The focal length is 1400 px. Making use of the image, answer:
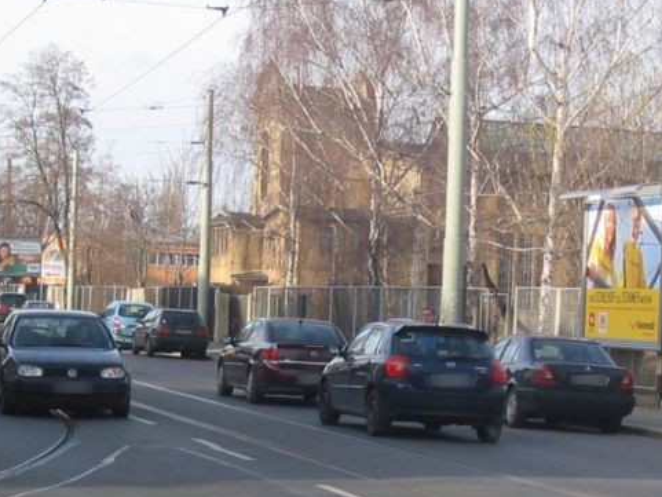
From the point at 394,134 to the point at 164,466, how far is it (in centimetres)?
2898

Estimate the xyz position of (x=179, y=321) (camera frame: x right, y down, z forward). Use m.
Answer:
(-4.92, 2.37, 45.33)

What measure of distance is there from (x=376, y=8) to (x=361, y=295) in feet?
27.5

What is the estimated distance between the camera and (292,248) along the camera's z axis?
48.4 meters

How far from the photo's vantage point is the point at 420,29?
39.7 m

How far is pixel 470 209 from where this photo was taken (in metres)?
39.7

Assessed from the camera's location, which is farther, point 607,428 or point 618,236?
point 618,236

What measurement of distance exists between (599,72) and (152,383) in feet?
49.5

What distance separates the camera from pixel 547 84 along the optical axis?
124 ft

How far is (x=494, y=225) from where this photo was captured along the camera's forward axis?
40.5m

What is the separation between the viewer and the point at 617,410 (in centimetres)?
2199

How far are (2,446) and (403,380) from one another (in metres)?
5.42

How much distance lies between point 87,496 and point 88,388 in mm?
7479

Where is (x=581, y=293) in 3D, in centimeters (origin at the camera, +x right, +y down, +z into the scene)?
(527, 96, 2937)

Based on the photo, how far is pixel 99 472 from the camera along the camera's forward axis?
13.7 meters

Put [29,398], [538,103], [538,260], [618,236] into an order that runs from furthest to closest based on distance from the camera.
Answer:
[538,260] → [538,103] → [618,236] → [29,398]

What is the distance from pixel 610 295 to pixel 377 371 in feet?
34.4

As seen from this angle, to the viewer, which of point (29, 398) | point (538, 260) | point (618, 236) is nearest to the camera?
point (29, 398)

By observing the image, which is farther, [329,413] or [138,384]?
[138,384]

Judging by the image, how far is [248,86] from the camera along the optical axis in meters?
44.0

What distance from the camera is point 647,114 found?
125ft

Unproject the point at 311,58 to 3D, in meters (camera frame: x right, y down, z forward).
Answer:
(-0.58, -5.74, 42.39)

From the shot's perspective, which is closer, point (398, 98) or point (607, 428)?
point (607, 428)
